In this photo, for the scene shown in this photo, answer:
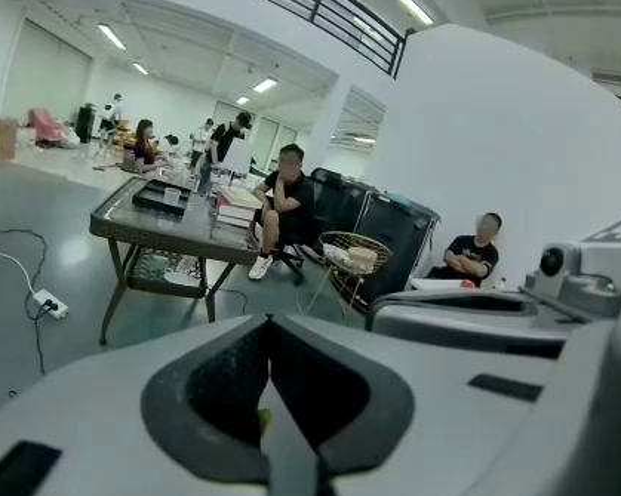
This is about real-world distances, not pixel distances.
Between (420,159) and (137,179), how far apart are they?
2.965 meters

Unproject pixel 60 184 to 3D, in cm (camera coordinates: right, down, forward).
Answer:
(-283.3, -62.0, 150.3)

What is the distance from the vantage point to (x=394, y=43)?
2776 millimetres

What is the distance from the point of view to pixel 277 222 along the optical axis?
170.9 cm

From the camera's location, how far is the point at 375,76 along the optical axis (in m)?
2.744

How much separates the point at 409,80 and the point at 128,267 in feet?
12.994

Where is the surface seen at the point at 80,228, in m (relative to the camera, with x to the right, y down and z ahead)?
(-1.833, -0.079, 1.228)

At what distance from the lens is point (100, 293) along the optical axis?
3.088 feet

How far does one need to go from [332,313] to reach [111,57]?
22.918ft

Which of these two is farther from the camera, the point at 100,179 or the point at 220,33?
the point at 100,179

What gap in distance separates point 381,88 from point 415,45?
975 mm

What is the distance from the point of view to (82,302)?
0.821 meters

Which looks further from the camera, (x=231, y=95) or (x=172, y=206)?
(x=231, y=95)

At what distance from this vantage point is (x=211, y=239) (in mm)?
757

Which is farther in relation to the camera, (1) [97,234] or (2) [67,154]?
(2) [67,154]

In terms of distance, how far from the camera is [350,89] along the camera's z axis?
9.542ft

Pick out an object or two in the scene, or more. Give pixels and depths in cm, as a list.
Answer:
- cup (174,194): 77.2 cm

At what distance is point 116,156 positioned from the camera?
12.723 ft
